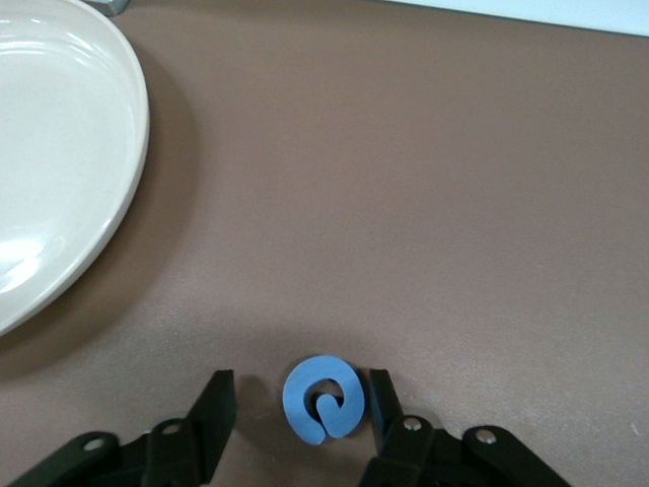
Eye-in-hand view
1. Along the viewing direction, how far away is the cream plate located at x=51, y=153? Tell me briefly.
Approximately 19.9 cm.
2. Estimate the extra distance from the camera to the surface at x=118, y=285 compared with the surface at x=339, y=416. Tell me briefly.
The surface at x=118, y=285 is 2.8 cm farther back.
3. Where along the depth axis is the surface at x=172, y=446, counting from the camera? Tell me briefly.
Approximately 10.5 cm.
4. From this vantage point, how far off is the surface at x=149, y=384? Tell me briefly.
It's roughly 16.5 cm from the lens.
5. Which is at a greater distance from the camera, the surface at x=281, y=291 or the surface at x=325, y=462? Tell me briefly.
I think the surface at x=281, y=291.
